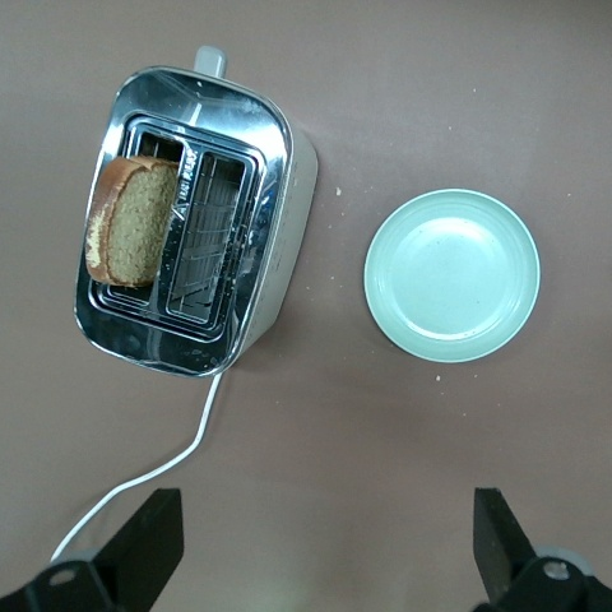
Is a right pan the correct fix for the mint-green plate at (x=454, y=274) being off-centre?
yes

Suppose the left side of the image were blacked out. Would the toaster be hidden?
yes

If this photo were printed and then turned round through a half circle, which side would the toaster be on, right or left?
right

